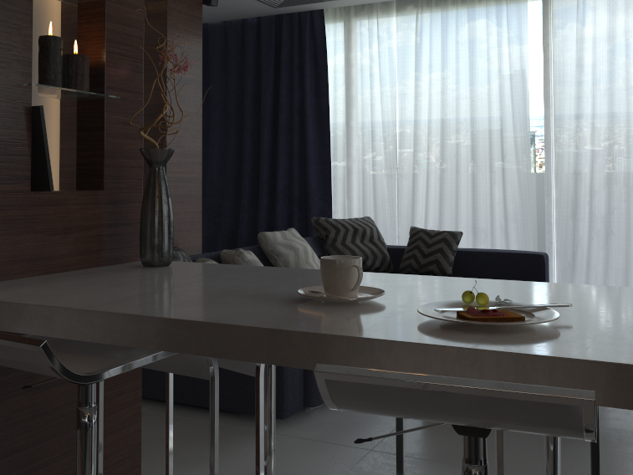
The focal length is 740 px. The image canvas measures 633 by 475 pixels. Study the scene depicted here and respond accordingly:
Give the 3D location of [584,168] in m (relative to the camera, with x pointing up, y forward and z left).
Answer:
(0.53, 5.68, -2.04)

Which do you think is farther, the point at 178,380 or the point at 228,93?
the point at 228,93

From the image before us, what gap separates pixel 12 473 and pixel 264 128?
5113 millimetres

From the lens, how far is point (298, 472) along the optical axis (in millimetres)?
2655

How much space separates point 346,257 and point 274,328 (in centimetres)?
37

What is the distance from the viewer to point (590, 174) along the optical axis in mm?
5628

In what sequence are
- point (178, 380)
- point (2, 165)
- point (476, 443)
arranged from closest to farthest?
point (476, 443), point (2, 165), point (178, 380)

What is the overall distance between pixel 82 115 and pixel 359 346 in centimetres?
134

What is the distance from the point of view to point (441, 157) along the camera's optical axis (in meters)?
6.13

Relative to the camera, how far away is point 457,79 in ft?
19.8

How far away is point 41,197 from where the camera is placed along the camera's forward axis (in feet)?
6.25

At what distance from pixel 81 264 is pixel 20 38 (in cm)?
63

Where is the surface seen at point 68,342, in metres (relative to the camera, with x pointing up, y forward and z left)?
(-0.22, 1.56, 0.52)

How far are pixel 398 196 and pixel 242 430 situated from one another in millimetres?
3591

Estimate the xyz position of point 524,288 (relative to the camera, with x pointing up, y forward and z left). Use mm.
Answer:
(-113, 1700, -467)

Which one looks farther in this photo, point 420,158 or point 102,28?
point 420,158

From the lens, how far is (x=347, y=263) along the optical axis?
1.49 meters

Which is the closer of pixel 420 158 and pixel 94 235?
pixel 94 235

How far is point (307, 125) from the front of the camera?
657 centimetres

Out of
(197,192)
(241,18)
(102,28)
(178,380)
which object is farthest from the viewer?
(241,18)

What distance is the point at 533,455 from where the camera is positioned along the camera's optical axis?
2.84m

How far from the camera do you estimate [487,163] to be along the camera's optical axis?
6.04m

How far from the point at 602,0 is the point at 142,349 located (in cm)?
517
